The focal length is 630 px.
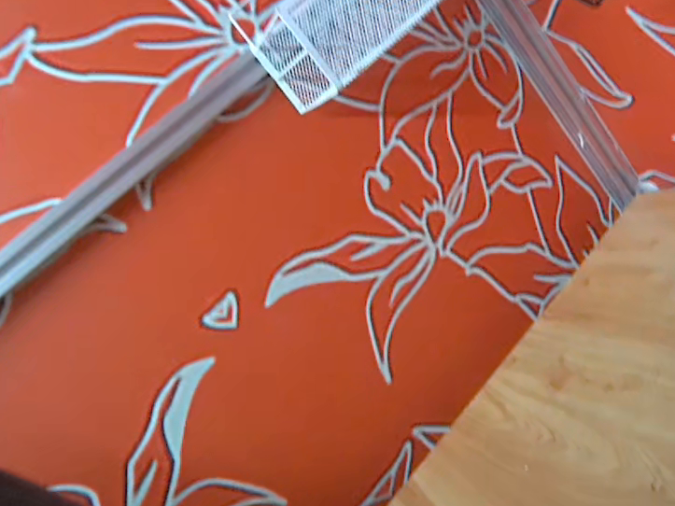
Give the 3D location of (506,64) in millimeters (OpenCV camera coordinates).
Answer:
(221, -230, 779)

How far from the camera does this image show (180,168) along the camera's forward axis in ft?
2.218

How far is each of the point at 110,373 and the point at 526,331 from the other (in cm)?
44.4

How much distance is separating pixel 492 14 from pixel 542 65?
9.0cm

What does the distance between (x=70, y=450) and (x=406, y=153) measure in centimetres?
44.4

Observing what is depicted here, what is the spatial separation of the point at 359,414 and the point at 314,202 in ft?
0.758

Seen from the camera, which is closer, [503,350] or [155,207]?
[155,207]

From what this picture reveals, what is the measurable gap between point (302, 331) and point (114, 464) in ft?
0.695

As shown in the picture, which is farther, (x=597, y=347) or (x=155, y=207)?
(x=155, y=207)

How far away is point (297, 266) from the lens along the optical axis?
0.712 meters

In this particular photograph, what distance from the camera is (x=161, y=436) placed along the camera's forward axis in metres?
0.679

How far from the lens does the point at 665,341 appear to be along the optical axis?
541mm

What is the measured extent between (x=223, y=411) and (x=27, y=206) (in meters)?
0.265

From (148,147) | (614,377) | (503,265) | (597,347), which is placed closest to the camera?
(614,377)

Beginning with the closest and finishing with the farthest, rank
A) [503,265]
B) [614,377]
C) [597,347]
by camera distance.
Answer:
[614,377], [597,347], [503,265]

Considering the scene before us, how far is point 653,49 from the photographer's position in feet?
2.082

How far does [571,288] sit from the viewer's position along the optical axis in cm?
72.7

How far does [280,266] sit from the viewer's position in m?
0.707

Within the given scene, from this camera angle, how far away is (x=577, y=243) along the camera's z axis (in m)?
0.813

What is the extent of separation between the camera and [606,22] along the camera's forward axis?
661 mm

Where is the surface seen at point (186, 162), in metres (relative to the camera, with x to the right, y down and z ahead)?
(-0.152, -0.090, 0.678)

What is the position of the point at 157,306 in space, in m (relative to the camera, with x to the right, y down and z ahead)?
(-0.175, 0.047, 0.675)

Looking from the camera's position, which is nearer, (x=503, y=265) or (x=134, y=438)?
(x=134, y=438)
